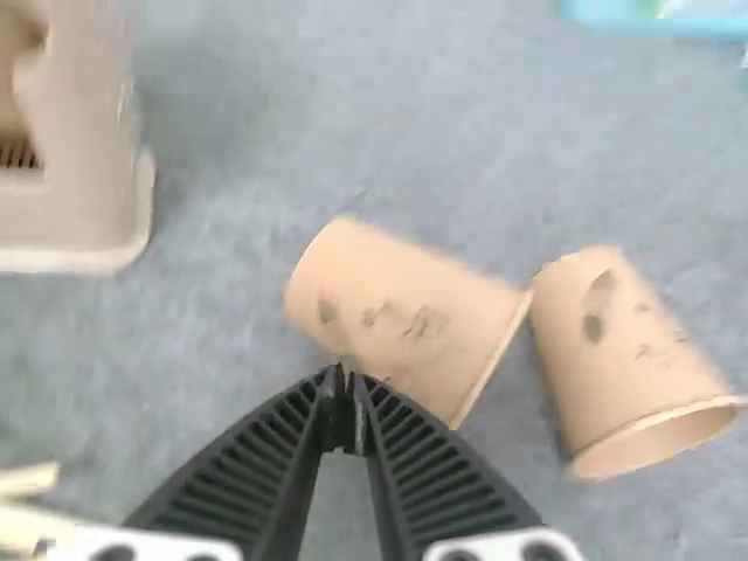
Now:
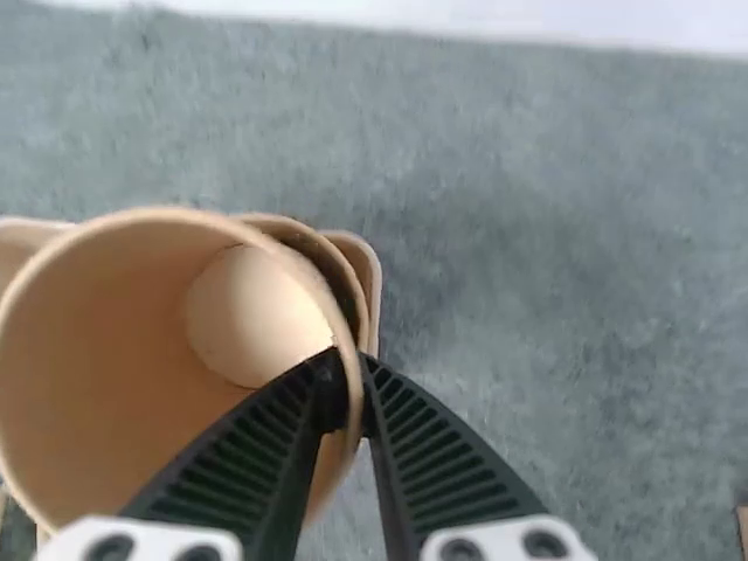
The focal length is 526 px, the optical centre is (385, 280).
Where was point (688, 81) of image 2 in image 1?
out of view
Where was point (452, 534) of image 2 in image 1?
on the gripper
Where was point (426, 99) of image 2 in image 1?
out of view
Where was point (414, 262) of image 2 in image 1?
[182, 98]
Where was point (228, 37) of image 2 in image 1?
out of view
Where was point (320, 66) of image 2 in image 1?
out of view
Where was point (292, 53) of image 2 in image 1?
out of view
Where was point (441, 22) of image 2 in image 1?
out of view
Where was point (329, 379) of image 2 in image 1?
on the gripper
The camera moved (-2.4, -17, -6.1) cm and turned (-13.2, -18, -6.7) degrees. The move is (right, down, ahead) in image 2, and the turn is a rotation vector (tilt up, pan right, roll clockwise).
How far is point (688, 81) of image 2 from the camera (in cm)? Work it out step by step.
Same point in image 1: out of view, so can't triangulate
Estimated depth ≈ 38.9 cm
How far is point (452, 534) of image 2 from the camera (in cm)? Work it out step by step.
Same point in image 1: it moves with the camera, so can't triangulate
Estimated depth ≈ 7.6 cm
